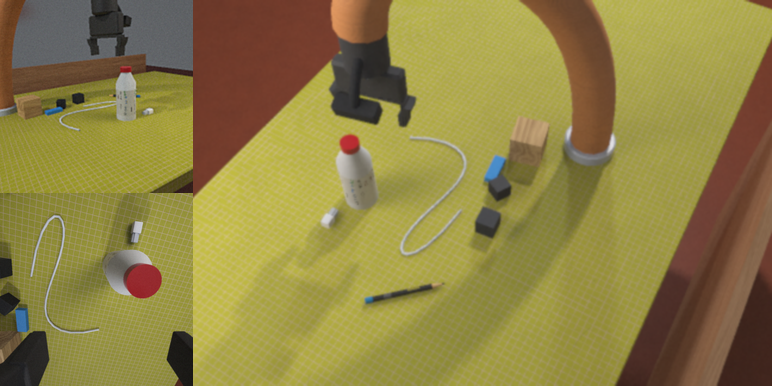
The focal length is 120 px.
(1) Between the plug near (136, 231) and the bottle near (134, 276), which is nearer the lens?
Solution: the bottle
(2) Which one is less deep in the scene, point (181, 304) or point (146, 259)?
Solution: point (146, 259)
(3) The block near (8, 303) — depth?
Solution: 23.3 cm
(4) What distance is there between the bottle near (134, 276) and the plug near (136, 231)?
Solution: 14.6 cm
